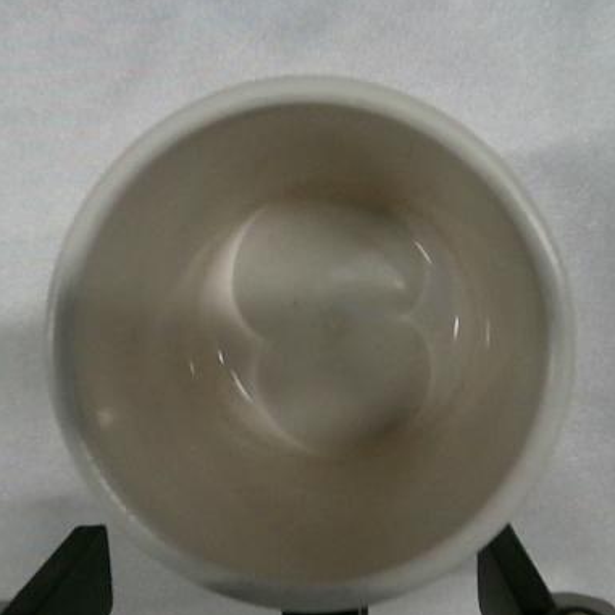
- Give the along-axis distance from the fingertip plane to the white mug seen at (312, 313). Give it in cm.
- about 3.9 cm
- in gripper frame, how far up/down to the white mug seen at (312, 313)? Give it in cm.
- up: 5.3 cm
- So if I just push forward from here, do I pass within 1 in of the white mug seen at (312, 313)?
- no
